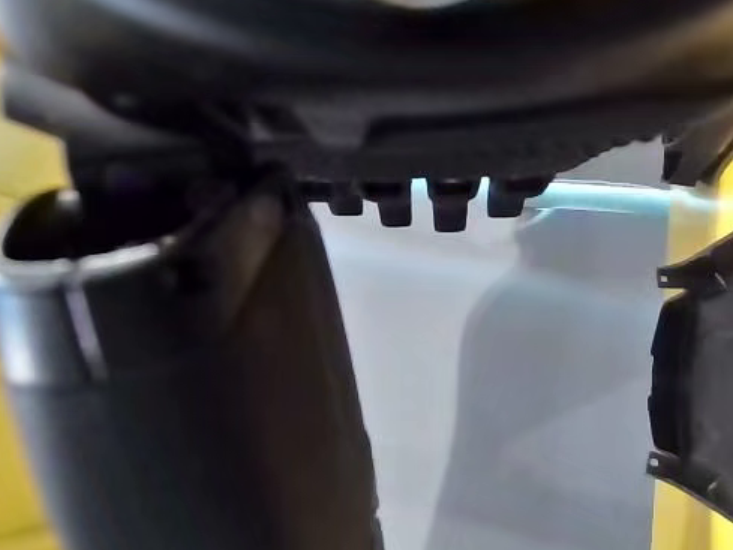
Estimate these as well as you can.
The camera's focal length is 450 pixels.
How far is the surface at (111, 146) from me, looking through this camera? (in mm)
62 millimeters
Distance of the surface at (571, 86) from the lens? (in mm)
57 millimeters
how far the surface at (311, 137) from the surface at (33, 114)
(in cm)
3.6 centimeters
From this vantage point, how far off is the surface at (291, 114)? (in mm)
60 millimeters
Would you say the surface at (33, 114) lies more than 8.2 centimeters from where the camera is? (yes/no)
no
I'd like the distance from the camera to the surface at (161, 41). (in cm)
5.4 centimeters
